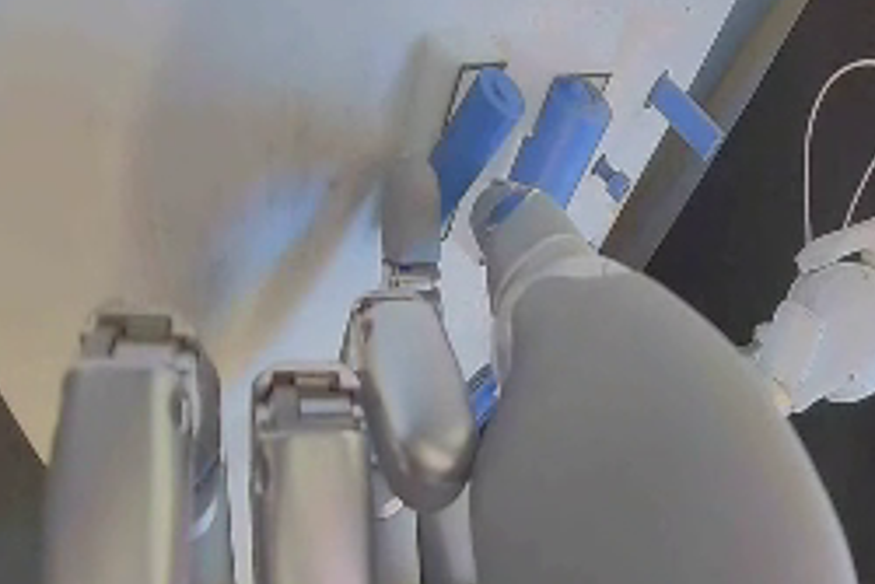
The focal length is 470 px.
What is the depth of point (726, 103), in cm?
47.5
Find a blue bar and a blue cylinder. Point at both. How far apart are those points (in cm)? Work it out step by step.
Blue bar: pixel (687, 120), depth ≈ 22.7 cm
Blue cylinder: pixel (572, 120), depth ≈ 13.8 cm
Gap in the image plane ≈ 8.6 cm
Depth gap = 22.7 - 13.8 = 8.9 cm
Straight-line distance = √(gap in the image plane² + depth gap²) = √(8.6² + 8.9²) = 12.4 cm
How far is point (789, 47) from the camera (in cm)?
56.8
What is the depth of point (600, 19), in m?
0.166
